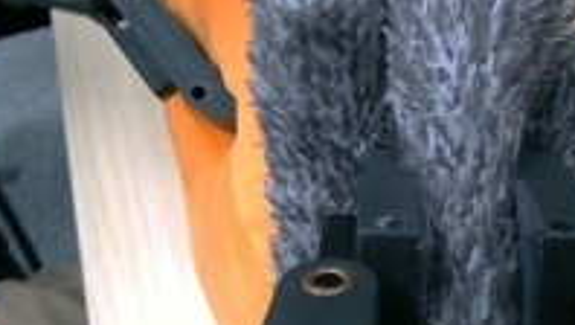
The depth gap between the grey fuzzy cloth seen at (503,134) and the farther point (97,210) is 206 mm.
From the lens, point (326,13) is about 87 mm away.
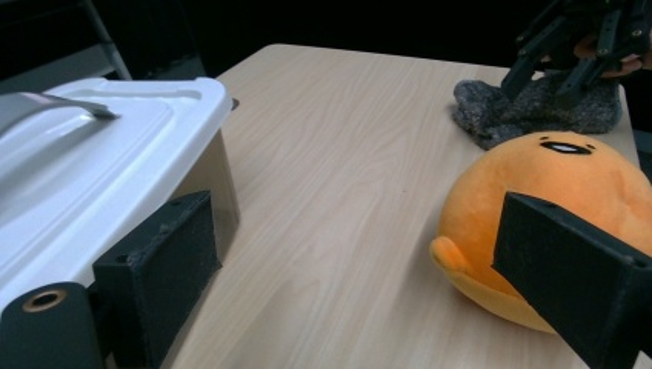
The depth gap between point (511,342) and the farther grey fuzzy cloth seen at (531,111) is 145 mm.
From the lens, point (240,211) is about 342 mm away.
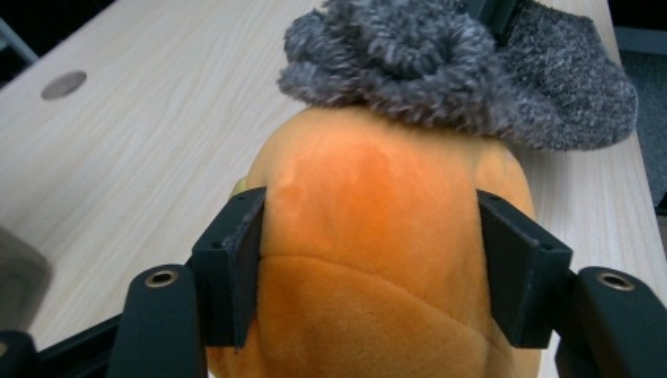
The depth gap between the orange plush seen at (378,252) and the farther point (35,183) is 202 mm.
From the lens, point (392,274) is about 77 mm away.
